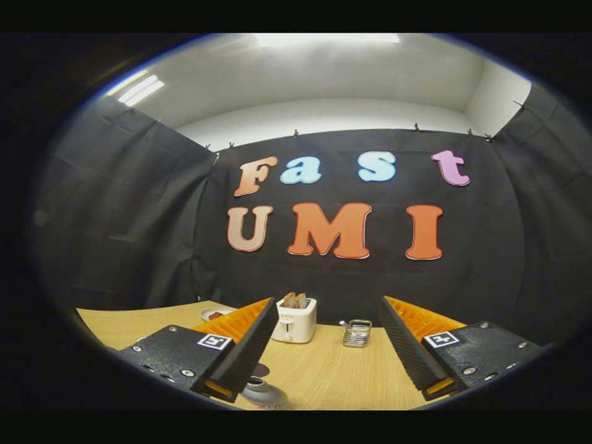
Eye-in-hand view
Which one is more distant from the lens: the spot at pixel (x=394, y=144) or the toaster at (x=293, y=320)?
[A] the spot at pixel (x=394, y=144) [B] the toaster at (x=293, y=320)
A
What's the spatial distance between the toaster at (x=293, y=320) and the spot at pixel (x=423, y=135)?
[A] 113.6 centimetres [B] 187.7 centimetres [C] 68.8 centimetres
A
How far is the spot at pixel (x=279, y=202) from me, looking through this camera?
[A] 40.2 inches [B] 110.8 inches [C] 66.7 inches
A
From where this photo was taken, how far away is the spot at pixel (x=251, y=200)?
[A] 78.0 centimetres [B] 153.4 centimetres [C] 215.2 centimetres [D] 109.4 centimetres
D
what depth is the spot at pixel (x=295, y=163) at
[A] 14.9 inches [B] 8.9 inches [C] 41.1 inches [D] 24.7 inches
C
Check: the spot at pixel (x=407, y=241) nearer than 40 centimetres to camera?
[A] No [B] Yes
A
